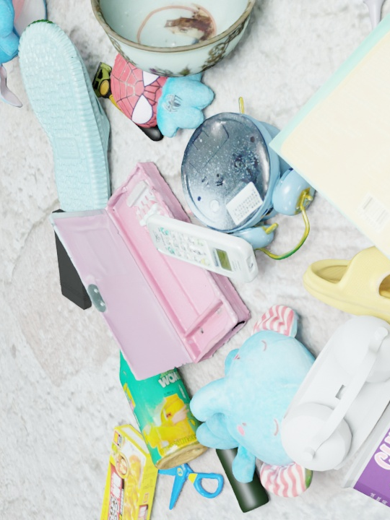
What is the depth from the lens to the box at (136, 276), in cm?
74.0
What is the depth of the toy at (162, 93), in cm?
73.9
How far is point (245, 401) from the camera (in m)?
0.596
